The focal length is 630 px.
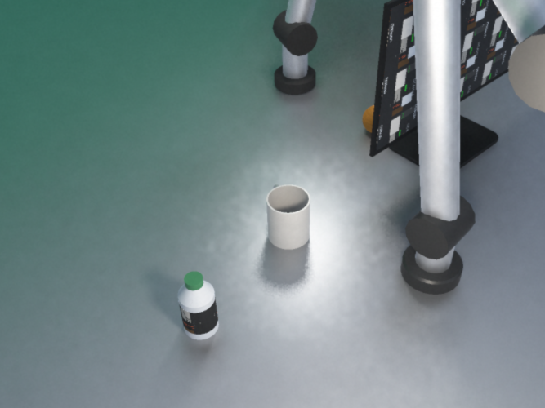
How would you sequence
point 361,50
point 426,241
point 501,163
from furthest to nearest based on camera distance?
point 361,50 > point 501,163 > point 426,241

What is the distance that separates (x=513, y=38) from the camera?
1.41 metres

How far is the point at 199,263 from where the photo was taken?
3.893 ft

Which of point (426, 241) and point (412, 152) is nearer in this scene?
point (426, 241)

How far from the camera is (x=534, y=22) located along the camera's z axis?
62.5cm

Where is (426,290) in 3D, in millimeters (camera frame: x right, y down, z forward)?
(272, 153, 1108)

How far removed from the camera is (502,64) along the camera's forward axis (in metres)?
1.44

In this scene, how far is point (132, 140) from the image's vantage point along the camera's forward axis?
1.48 m

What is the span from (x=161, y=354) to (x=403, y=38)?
69.0 centimetres

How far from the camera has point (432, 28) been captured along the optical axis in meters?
0.85

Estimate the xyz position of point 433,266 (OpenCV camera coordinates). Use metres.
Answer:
(0.282, 0.110, 1.097)

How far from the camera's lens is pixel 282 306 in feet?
3.63

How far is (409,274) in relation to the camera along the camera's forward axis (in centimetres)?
111.4

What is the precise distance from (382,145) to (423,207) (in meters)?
0.26

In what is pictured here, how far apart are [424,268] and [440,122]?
0.986ft

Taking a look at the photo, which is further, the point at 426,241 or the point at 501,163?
the point at 501,163

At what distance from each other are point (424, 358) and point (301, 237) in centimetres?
32.3
